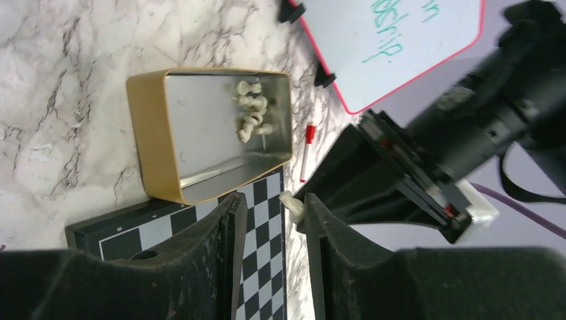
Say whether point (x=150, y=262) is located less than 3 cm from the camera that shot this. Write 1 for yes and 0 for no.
0
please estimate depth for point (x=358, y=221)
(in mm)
218
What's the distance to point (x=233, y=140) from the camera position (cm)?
36.1
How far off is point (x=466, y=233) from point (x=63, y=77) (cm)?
34.1
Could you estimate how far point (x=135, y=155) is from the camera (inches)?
10.1
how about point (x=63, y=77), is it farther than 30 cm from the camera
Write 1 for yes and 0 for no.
0
